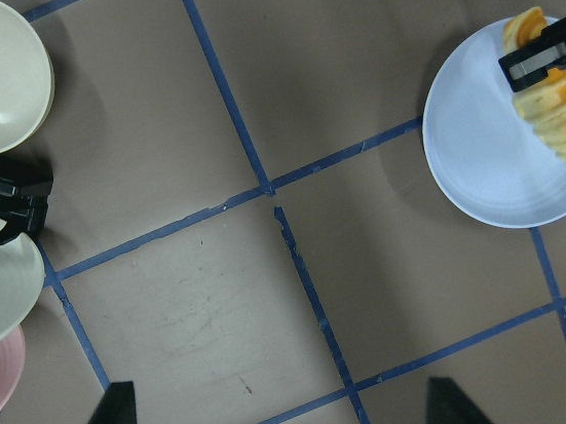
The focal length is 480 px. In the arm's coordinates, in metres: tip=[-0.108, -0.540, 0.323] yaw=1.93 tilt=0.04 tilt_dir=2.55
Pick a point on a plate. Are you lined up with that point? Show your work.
Plate: at (491, 166)
Spot straight below the gripper: (245, 246)
Gap right in the image ≈ 0.251 m
Gap up in the image ≈ 0.078 m
Image right, in the arm's axes = (cos(yaw), sin(yaw)) = (cos(1.93), sin(1.93)) = (-0.352, 0.936)
Image up, in the arm's axes = (-sin(yaw), cos(yaw)) = (-0.936, -0.352)
Move = gap right * image right + gap up * image up = 0.251 * (-0.352, 0.936) + 0.078 * (-0.936, -0.352) = (-0.161, 0.207) m
New position = tip + move = (-0.108, -0.540) + (-0.161, 0.207) = (-0.269, -0.333) m
Length of the move = sqrt((-0.161)^2 + 0.207^2) = 0.262 m
Lined up (within 0.02 m)? 0.262 >= 0.02, so no
